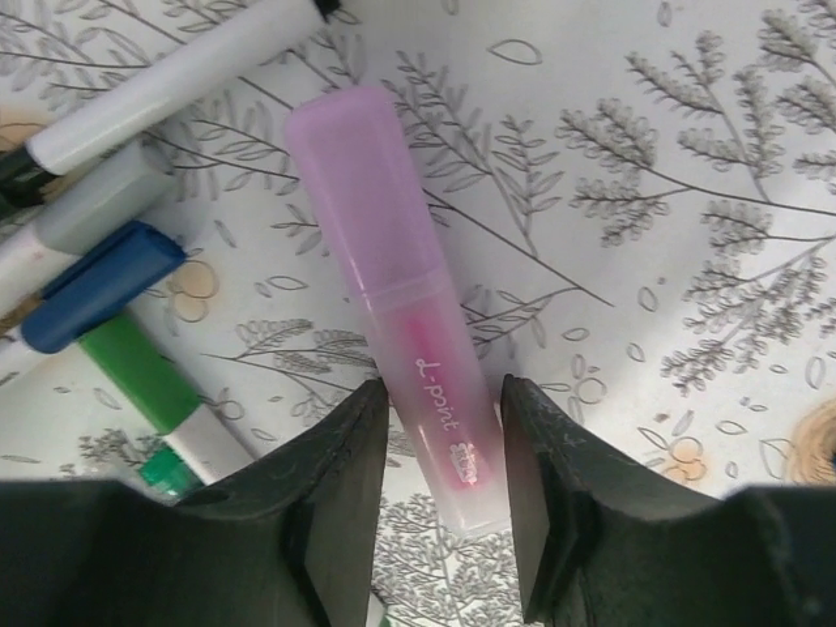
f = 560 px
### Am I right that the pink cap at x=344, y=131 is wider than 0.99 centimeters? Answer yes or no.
yes

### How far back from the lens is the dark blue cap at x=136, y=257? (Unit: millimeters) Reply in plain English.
From where the picture was taken, the dark blue cap at x=136, y=257 is about 125 millimeters away.

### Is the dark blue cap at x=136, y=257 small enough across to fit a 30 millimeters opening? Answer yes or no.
yes

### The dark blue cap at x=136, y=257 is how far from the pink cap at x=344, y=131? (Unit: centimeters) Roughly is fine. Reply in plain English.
The direct distance between the pink cap at x=344, y=131 and the dark blue cap at x=136, y=257 works out to 5 centimeters.

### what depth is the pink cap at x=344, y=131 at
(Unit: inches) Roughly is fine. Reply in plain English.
The camera is separated from the pink cap at x=344, y=131 by 5 inches.

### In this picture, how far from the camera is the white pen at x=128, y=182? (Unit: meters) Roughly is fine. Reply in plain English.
The white pen at x=128, y=182 sits 0.12 meters from the camera.

